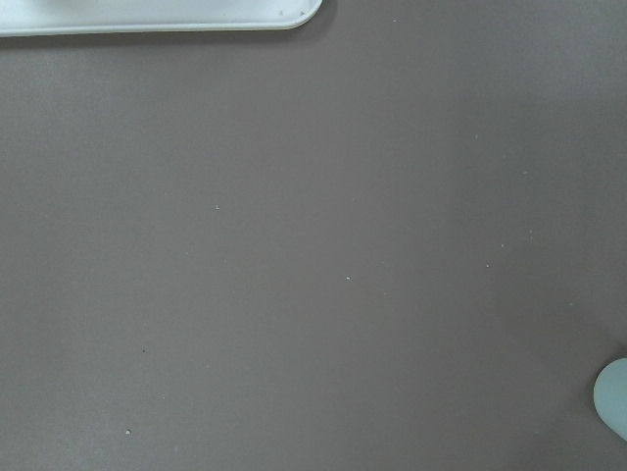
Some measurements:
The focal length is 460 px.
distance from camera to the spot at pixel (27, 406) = 13in.
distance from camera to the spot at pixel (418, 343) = 14in.
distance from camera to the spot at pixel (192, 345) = 14in.
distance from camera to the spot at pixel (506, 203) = 14in.
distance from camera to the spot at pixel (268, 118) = 14in.
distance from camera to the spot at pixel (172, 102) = 14in.
